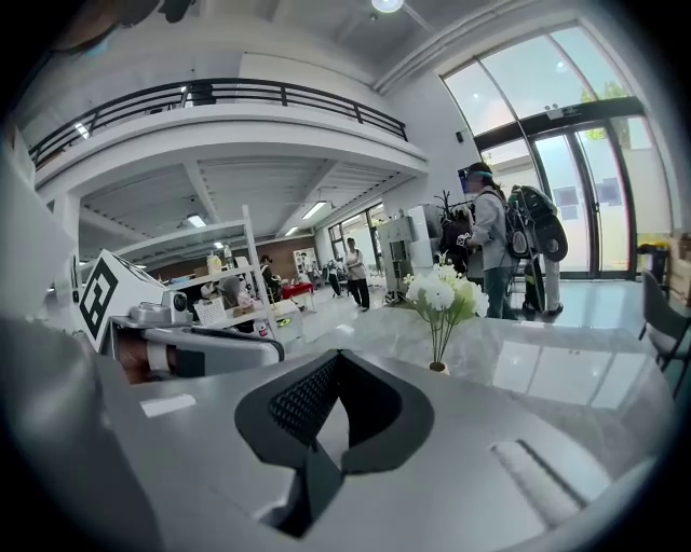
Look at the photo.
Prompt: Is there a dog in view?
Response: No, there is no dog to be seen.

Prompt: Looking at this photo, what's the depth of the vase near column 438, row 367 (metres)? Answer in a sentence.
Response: The vase near column 438, row 367 lies at roughly 0.25 meters from the camera.

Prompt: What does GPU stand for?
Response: Graphics processing unit

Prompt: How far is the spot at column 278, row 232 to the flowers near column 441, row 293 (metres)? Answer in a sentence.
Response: The straight-line distance between the spot at column 278, row 232 and the flowers near column 441, row 293 is 4.91 meters.

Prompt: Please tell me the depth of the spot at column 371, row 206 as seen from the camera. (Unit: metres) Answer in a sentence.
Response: Measured from the camera, the spot at column 371, row 206 is 4.75 meters away.

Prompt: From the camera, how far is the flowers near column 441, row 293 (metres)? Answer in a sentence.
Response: The depth of the flowers near column 441, row 293 is 0.22 meters.

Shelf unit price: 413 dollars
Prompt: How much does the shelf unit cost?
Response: The shelf unit costs 413 dollars.

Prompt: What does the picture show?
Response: A wide-angle view from a gripper with black fingers shows a bright, high-ceilinged room with a balcony, white flowers on a shiny table, and several people near shelves and tall glass doors.

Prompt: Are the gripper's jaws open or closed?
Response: Slightly open, with tips together

